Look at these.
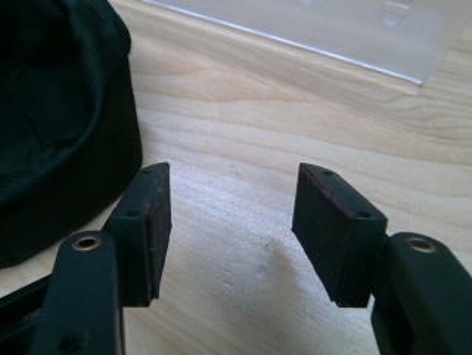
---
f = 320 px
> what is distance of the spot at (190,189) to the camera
Around 14.5cm.
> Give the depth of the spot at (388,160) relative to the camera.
15.8cm or so.
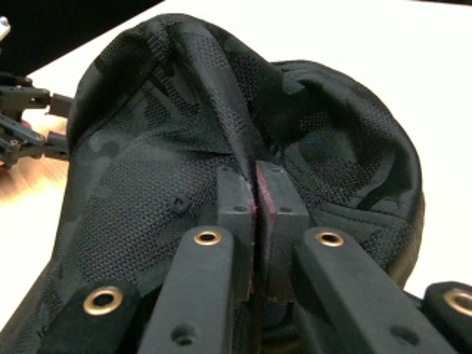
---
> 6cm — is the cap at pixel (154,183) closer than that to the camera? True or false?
false
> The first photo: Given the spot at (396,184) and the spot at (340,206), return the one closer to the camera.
The closer one is the spot at (340,206).
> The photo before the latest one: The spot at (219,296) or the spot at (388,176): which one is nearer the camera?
The spot at (219,296), by the look of it.
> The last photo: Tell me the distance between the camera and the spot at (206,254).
6.7cm, roughly.
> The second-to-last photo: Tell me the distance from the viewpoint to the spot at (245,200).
It's about 14.4cm away.
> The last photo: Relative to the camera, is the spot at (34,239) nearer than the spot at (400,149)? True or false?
false
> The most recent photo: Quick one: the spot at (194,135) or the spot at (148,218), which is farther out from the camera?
The spot at (194,135) is further away.
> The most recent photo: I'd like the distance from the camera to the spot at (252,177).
The camera is 10.5cm from the spot at (252,177).
